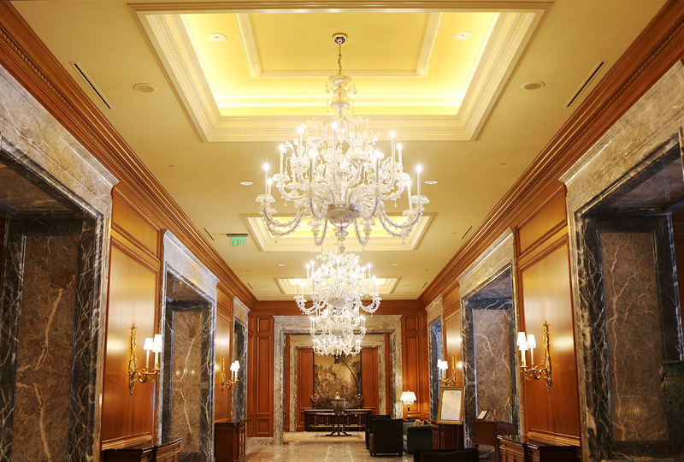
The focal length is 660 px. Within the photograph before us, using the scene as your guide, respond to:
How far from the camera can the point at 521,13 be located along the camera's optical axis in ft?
16.0

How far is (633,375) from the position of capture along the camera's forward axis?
6.17 m

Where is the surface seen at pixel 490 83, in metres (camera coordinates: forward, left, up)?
(5.90, -1.32, 1.31)

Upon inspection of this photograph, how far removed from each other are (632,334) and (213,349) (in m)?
8.64

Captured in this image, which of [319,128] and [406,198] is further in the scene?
[406,198]

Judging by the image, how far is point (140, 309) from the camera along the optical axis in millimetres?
8102

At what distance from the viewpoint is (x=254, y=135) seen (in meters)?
6.94

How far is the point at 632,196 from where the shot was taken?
601cm

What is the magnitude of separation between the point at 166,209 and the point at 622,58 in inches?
242

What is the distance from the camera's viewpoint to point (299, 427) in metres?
25.6

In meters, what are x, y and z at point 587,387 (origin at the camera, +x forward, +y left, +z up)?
(6.31, -2.34, -1.48)

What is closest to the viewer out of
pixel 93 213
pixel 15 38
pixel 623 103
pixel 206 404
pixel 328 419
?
pixel 15 38

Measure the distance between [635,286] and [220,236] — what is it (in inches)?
277

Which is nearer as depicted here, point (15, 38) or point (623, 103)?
point (15, 38)

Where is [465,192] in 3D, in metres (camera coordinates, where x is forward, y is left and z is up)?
(8.92, -1.66, 0.51)

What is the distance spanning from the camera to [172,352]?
39.1ft

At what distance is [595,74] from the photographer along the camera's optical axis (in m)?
5.49

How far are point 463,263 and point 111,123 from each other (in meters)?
7.97

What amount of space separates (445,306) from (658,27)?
10972mm

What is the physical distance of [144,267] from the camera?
8289 mm

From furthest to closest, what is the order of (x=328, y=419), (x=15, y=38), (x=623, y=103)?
(x=328, y=419), (x=623, y=103), (x=15, y=38)

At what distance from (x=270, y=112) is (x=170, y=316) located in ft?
22.8

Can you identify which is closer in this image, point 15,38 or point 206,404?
point 15,38
